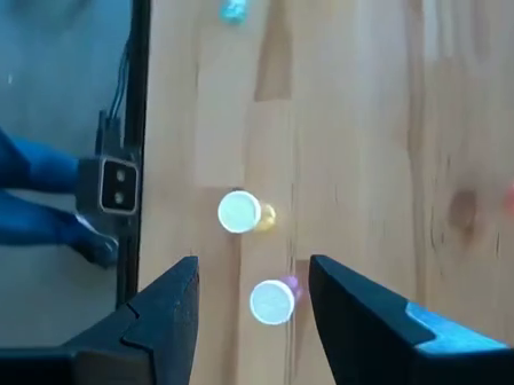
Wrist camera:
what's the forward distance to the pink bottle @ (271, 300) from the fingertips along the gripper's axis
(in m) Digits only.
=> 0.093
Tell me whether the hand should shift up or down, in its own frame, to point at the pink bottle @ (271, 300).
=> down
